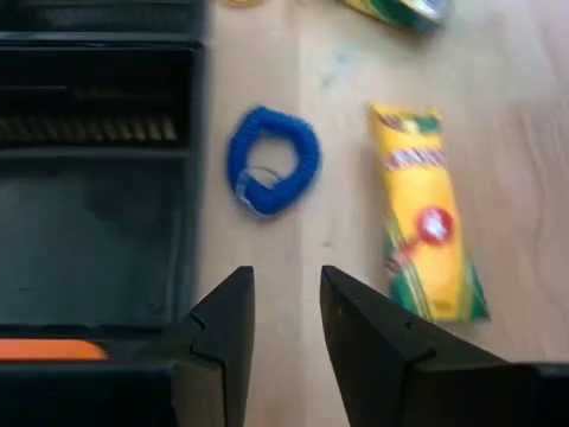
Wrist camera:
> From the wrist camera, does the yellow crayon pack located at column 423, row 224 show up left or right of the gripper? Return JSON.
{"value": "right"}
